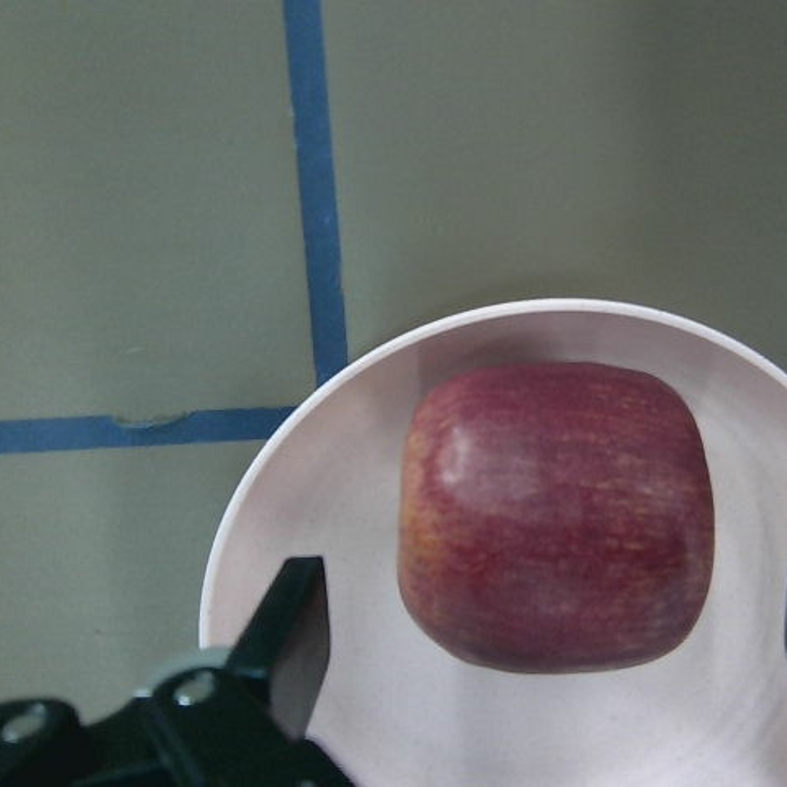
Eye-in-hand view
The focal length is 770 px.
(1) If this photo were printed across a two-page spread, which page would the dark red apple be on, right or left?
Solution: Right
(2) If you stood behind the camera looking the way it points, which hand would be on the side of the dark red apple: left or right?
Solution: Right
(3) Would the NumPy slice img[:, img.shape[1] // 2:] include the part of the wide pale pink plate @ 718,714?
Solution: Yes
